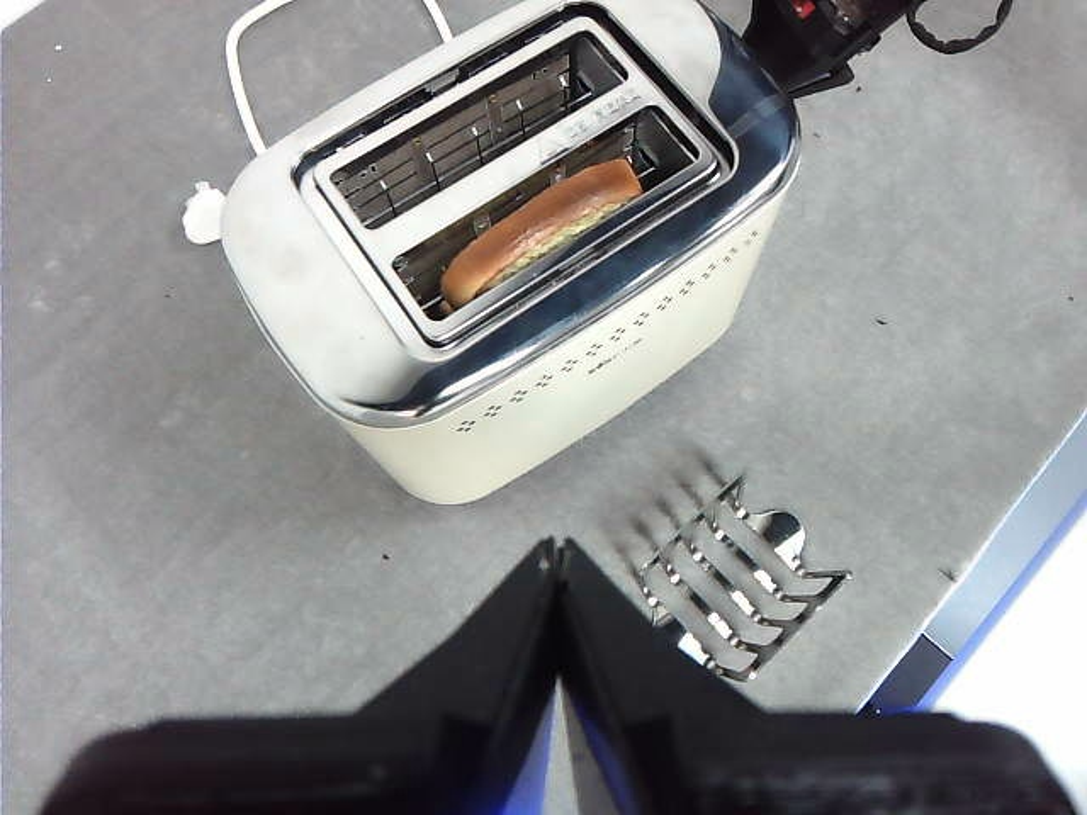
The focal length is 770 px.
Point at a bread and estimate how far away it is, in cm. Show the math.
Position in the image: (583, 199)
Opposite edges: (441, 286), (631, 170)
Size in the image = √((631 − 441)² + (286 − 170)²) = 223 px
Actual size ≈ 10.0 cm
Distance = focal length × actual size ÷ size in the image = 770 × 10.0 ÷ 223 = 34.5 cm
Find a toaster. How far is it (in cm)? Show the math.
Position in the image: (349, 219)
Opposite edges: (296, 374), (765, 74)
Size in the image = √((765 − 296)² + (374 − 74)²) = 557 px
Actual size ≈ 24.7 cm
Distance = focal length × actual size ÷ size in the image = 770 × 24.7 ÷ 557 = 34.1 cm
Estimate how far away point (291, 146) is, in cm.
34.8
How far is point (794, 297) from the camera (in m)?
0.518
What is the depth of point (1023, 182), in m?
0.543
